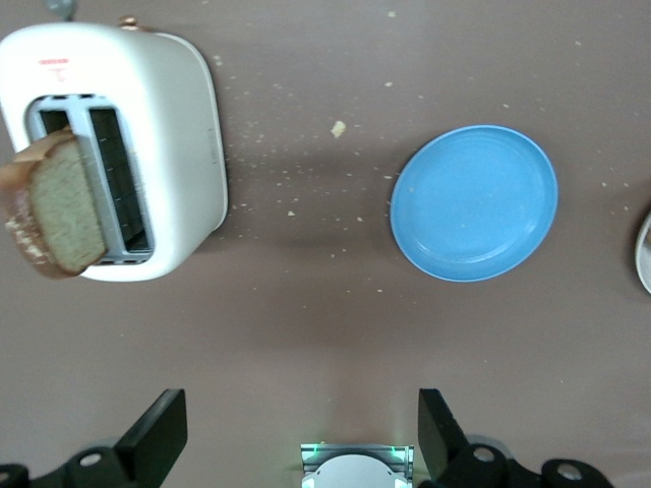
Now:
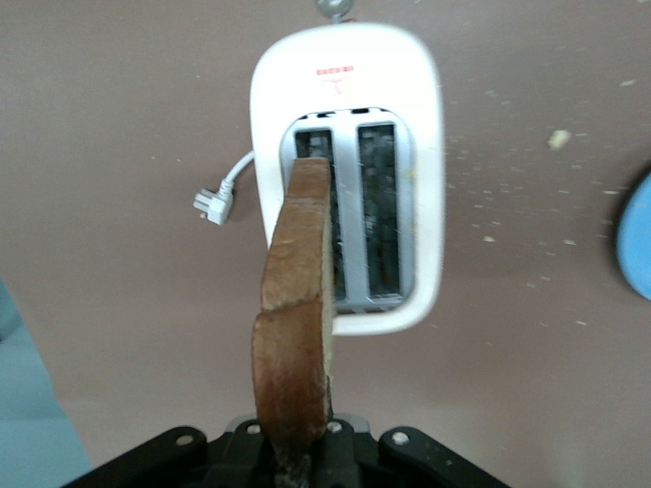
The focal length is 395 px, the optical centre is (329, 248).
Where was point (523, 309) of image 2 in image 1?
[329, 277]
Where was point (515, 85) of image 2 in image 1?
[297, 80]
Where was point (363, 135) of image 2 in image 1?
[93, 116]
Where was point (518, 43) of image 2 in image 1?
[295, 43]
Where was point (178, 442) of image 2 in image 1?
on the gripper
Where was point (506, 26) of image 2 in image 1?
[283, 29]
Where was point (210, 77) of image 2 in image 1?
hidden
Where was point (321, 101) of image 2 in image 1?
[47, 86]
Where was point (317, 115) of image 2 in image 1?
[52, 97]
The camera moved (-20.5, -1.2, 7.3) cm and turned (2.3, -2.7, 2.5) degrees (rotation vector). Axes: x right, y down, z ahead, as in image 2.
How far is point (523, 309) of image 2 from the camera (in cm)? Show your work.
In image 1: (329, 277)
Lens distortion: small
With the camera's turn undone = (329, 277) rotated by (-2.3, 2.7, -2.5) degrees = (349, 293)
Shift in x = 349 - 523 = -174 px
Pixels from centre = 349 - 329 = 20 px
Depth = (focal length · move right - pixels from centre · move ahead) / shift = (395 · (-20.5) - 20 · 7.3) / (-174) = (-8097.5 - 146) / (-174) = -8243.5 / (-174) = 47.4 cm
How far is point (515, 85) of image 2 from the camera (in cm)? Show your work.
In image 1: (297, 80)
Lens distortion: small
With the camera's turn undone = (297, 80) rotated by (-2.3, 2.7, -2.5) degrees = (309, 100)
Shift in x = 309 - 515 = -206 px
Pixels from centre = 309 - 329 = -20 px
Depth = (focal length · move right - pixels from centre · move ahead) / shift = (395 · (-20.5) - (-20) · 7.3) / (-206) = (-8097.5 - (-146)) / (-206) = -7951.5 / (-206) = 38.6 cm
